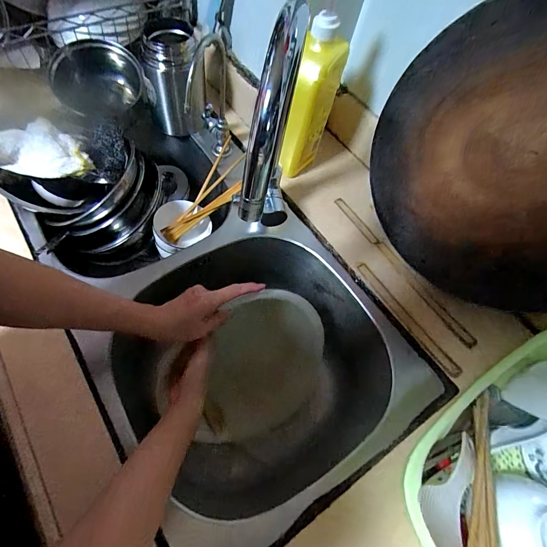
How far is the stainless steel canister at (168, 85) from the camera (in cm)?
61.0
